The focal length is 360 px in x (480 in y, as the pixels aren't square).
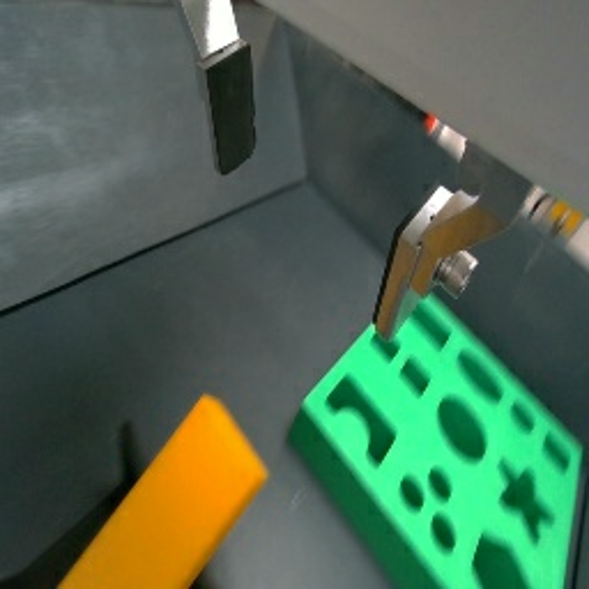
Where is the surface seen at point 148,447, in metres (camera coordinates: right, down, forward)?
(-0.119, 0.098, 0.306)

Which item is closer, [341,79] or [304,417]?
[304,417]

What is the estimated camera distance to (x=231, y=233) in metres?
0.484

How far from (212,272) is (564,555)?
1.325ft

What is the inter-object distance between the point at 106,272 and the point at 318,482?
275 mm

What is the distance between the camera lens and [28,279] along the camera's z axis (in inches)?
13.19

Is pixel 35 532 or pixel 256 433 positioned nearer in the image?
pixel 35 532

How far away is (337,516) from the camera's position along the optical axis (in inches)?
12.73

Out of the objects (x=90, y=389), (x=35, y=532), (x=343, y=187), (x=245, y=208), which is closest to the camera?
(x=35, y=532)

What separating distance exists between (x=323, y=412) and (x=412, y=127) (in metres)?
0.349

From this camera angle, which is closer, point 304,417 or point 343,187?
point 304,417

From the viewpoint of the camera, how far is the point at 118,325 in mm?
358

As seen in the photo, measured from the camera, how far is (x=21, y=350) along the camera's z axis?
315 mm

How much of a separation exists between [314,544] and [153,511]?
0.161 metres

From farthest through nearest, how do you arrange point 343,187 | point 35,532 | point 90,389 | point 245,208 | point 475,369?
point 343,187 → point 245,208 → point 475,369 → point 90,389 → point 35,532

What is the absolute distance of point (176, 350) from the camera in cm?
36.3

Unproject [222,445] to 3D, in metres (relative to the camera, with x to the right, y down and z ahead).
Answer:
(-0.037, 0.064, 0.201)

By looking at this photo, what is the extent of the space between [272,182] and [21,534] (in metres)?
0.430

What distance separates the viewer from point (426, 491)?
30.5cm

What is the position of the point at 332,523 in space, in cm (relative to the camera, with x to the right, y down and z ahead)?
(4.0, 15.4, 31.9)

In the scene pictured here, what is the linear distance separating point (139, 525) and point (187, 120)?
37.1cm

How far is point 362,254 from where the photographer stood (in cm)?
54.7

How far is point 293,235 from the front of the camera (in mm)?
522
